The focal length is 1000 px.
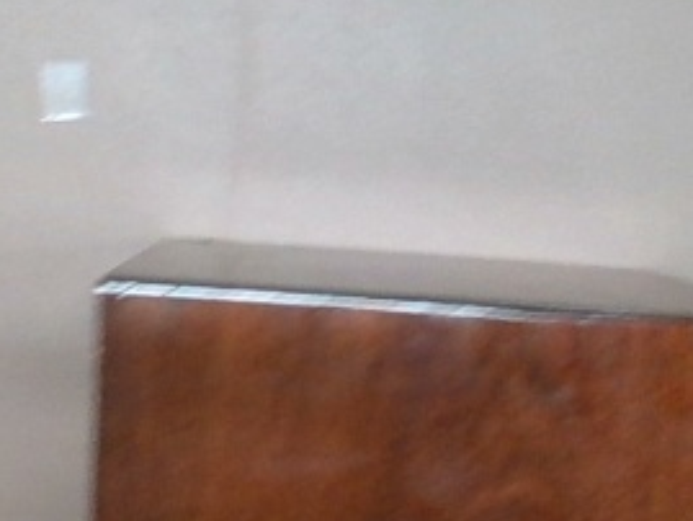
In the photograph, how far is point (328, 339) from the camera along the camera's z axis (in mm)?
343

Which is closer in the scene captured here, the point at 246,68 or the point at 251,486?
the point at 251,486

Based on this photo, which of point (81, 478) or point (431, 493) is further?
point (81, 478)

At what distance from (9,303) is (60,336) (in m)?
0.034

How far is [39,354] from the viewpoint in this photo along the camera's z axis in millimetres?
544

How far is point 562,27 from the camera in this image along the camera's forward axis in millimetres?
551

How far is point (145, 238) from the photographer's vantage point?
0.543 m

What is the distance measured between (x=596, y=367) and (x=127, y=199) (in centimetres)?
28.7

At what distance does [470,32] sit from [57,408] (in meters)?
0.302

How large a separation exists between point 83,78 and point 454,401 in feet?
0.968

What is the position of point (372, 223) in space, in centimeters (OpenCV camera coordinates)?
(1.2, -1.9, 55.1)

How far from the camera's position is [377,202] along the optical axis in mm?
551

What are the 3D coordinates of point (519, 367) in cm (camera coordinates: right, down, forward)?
(5.8, 3.7, 34.9)

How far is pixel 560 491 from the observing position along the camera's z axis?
0.354m

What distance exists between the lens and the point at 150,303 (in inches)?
13.29

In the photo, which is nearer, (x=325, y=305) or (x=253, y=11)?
(x=325, y=305)

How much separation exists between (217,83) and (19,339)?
0.583 ft

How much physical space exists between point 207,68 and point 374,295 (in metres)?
0.235

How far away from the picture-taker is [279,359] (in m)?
0.342

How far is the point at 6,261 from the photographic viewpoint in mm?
538

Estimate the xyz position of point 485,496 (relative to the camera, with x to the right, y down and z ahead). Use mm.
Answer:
(48, 83, 352)
